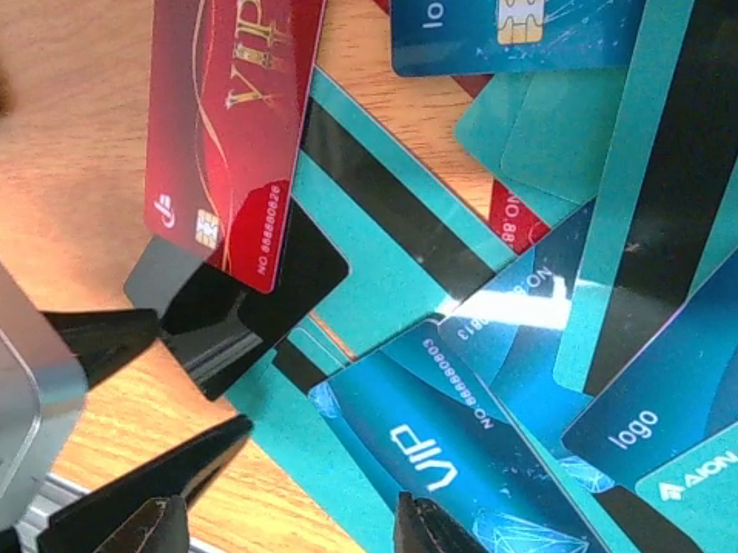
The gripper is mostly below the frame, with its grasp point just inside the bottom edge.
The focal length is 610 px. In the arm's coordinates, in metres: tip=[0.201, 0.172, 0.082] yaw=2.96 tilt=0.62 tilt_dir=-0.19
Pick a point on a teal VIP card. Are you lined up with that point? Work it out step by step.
Teal VIP card: at (697, 150)
Where the gripper would land if it went straight down: (461, 351)
Offset right in the picture ≈ 0.037 m
Offset up in the picture ≈ 0.053 m
Picture right, in the arm's axes = (cos(yaw), sin(yaw)) = (cos(2.96), sin(2.96)) = (-0.984, 0.181)
Picture up, in the arm's axes = (-sin(yaw), cos(yaw)) = (-0.181, -0.984)
Move = offset right × picture right + offset up × picture up = 0.037 × (-0.984, 0.181) + 0.053 × (-0.181, -0.984) = (-0.046, -0.045) m
Goal = tip + move = (0.201, 0.172) + (-0.046, -0.045) = (0.155, 0.127) m
Length of the move = √((-0.046)² + (-0.045)²) = 0.064 m
Lined up (within 0.02 m)? 0.064 ≥ 0.02, so no
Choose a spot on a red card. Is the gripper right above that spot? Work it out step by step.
Red card: at (238, 11)
Where the gripper would land if it went straight down: (461, 351)
Offset right in the picture ≈ -0.066 m
Offset up in the picture ≈ 0.074 m
Picture right, in the arm's axes = (cos(yaw), sin(yaw)) = (cos(2.96), sin(2.96)) = (-0.984, 0.181)
Picture up, in the arm's axes = (-sin(yaw), cos(yaw)) = (-0.181, -0.984)
Move = offset right × picture right + offset up × picture up = -0.066 × (-0.984, 0.181) + 0.074 × (-0.181, -0.984) = (0.052, -0.085) m
Goal = tip + move = (0.201, 0.172) + (0.052, -0.085) = (0.253, 0.087) m
Length of the move = √(0.052² + (-0.085)²) = 0.100 m
Lined up (within 0.02 m)? 0.100 ≥ 0.02, so no
